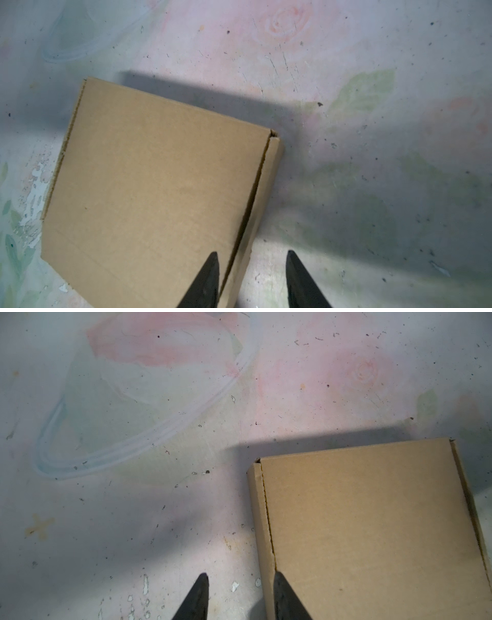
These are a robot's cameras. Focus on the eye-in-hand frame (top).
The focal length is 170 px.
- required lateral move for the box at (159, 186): left
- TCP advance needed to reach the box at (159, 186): 4.9 centimeters
